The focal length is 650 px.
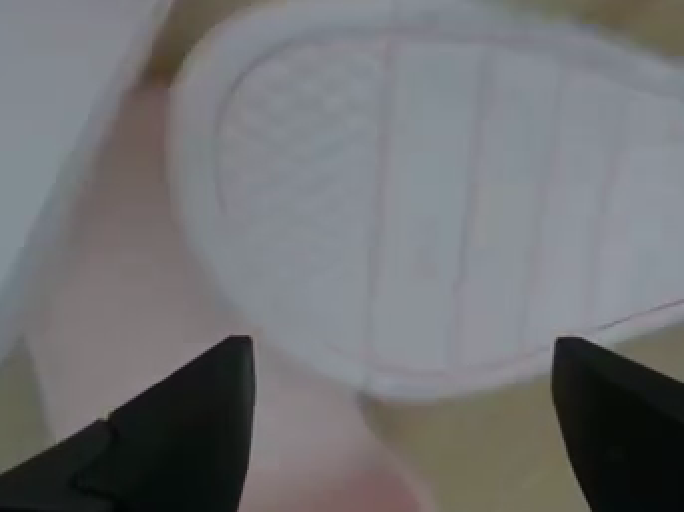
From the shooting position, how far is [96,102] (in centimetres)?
13.0

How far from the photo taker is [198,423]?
77mm

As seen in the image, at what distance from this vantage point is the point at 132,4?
12.8 cm

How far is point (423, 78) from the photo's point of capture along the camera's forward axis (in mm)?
148

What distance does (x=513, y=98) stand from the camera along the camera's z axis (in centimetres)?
16.0

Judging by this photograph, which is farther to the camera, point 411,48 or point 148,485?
point 411,48

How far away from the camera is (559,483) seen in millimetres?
278

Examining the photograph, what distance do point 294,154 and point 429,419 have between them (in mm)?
141

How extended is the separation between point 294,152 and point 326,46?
0.024 m

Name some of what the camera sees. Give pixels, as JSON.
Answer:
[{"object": "sole-up slide", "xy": [481, 214]}]

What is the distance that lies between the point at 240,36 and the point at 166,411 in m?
0.085

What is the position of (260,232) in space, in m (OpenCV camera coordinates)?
(-0.018, -0.005, 0.146)

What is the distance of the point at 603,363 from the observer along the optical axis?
92mm

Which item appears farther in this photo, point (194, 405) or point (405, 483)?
point (405, 483)

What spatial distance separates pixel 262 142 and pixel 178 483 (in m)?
0.086

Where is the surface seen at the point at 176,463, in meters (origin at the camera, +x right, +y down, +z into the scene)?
(-0.018, 0.023, 0.071)

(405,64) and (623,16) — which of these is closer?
(405,64)

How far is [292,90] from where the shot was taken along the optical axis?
0.140m
